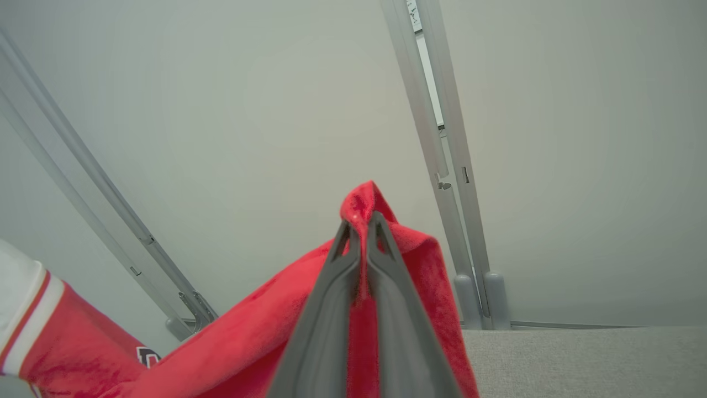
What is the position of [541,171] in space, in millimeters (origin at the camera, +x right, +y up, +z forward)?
(333, 47, 481)

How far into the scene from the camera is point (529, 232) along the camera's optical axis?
540mm

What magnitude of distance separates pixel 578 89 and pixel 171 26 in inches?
30.71

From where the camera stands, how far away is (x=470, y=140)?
0.494 m

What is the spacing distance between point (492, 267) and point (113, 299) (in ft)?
3.477

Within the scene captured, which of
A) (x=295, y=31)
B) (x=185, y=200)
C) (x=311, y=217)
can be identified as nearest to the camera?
(x=295, y=31)

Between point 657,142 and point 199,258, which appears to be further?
point 199,258

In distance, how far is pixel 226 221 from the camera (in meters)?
0.780

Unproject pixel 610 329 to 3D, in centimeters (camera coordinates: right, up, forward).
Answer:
(31.5, -16.2, 32.2)

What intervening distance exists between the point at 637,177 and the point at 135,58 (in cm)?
105.0

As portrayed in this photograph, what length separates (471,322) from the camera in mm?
678

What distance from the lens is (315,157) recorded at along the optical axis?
0.600 m

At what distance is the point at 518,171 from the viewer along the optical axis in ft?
1.614

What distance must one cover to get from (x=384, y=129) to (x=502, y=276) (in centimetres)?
42.1

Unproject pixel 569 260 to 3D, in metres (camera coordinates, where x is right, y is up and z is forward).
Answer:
(0.433, -0.125, 0.540)

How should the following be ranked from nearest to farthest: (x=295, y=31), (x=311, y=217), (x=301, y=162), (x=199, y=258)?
1. (x=295, y=31)
2. (x=301, y=162)
3. (x=311, y=217)
4. (x=199, y=258)

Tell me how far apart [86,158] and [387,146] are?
917mm

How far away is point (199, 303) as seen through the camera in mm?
1029

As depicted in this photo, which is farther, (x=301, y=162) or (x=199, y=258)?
(x=199, y=258)

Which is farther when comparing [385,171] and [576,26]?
[385,171]

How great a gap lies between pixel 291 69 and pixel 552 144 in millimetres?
491

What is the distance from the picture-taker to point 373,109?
0.517m

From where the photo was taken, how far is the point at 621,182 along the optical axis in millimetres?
447
